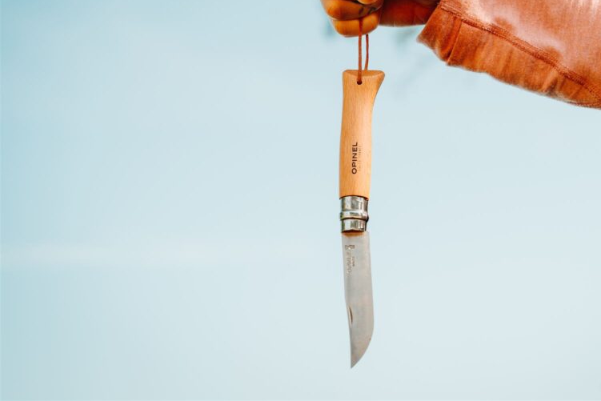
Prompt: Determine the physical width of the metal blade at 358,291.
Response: 0.7 in

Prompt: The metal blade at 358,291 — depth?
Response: 27.7 in

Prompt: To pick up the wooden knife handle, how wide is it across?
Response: 0.8 in

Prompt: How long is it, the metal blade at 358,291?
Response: 3.2 in

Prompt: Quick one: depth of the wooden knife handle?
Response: 29.2 in

